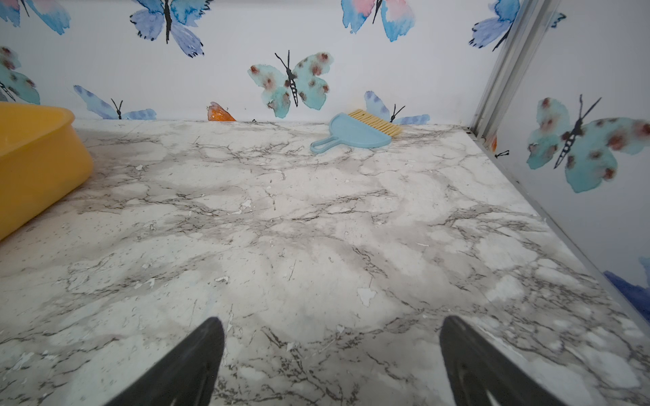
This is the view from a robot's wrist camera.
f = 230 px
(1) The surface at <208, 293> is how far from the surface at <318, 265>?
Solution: Roughly 9.7 cm in a straight line.
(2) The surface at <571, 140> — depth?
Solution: It's 32.1 cm away.
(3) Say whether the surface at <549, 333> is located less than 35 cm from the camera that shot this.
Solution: Yes.
